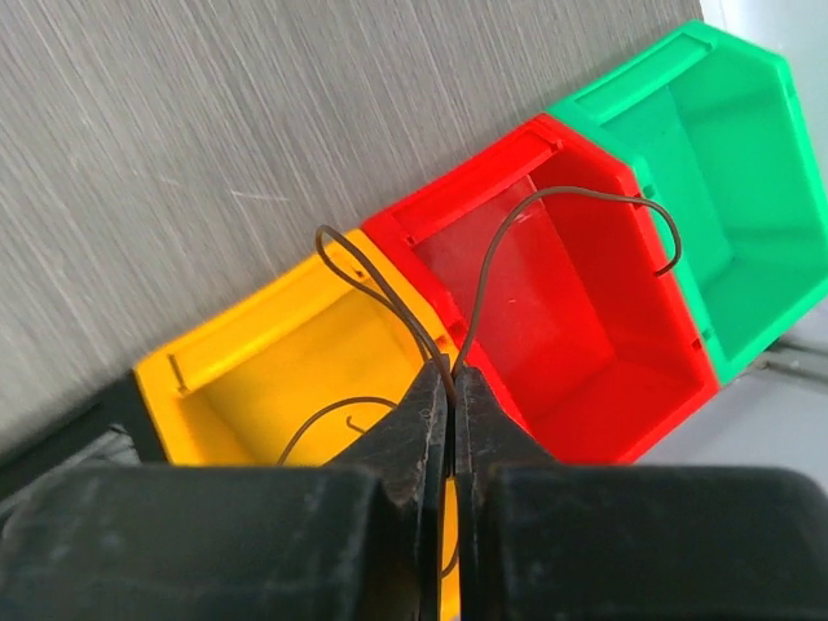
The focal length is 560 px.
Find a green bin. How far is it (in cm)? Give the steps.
Pixel: (694, 113)
Opposite edges: (645, 51), (808, 308)
Size in pixels = sqrt((808 - 645)^2 + (308 - 51)^2) = 304 px
Real size: about 18.2 cm
Distance = focal length * real size / size in pixels = 560 * 18.2 / 304 = 33.5 cm
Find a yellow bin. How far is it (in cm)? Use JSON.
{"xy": [308, 346], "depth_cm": 30.5}
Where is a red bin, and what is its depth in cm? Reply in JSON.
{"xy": [594, 355], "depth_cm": 37.6}
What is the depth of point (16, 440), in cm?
26.1
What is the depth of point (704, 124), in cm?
36.1
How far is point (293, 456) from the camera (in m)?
0.308
